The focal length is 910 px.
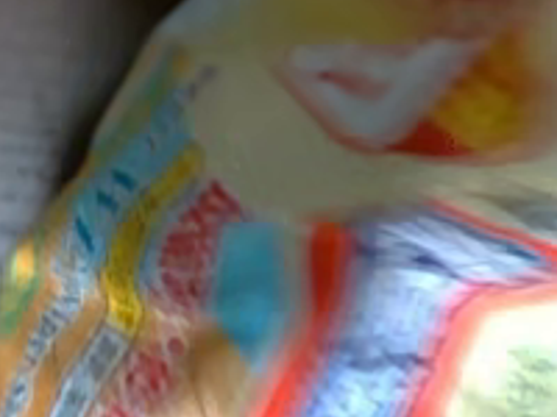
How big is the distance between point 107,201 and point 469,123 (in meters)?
0.060

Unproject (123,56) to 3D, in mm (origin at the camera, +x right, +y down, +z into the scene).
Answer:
(-26, -25, 153)

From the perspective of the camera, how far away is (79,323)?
15.4 centimetres

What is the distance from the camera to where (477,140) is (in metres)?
0.147

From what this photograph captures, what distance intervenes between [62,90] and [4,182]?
0.020m

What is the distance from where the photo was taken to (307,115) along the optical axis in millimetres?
145

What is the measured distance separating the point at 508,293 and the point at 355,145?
0.038m

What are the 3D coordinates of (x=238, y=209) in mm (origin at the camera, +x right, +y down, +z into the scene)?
(-7, 0, 148)

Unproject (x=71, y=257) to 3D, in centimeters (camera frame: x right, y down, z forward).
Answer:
(-3.6, 0.8, 15.3)

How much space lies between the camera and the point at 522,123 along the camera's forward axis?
14.7 centimetres

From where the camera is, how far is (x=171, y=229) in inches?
5.86

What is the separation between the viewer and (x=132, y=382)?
0.506 ft

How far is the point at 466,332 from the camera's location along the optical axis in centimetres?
15.9

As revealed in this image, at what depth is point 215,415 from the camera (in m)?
0.153

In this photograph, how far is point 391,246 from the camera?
15.1cm

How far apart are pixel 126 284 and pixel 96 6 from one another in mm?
46
